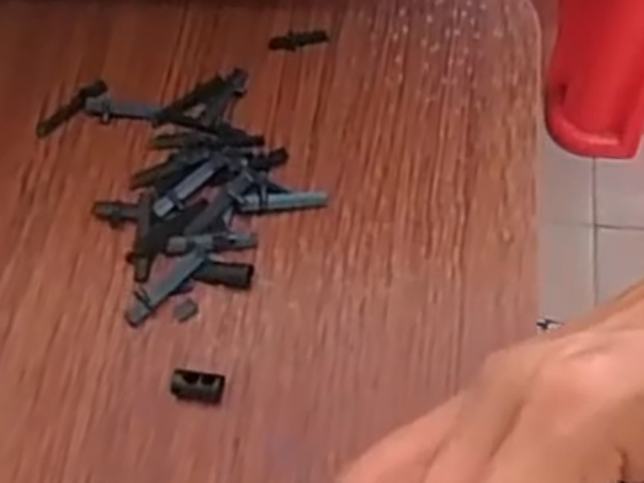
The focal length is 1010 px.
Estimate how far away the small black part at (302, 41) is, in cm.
45.2
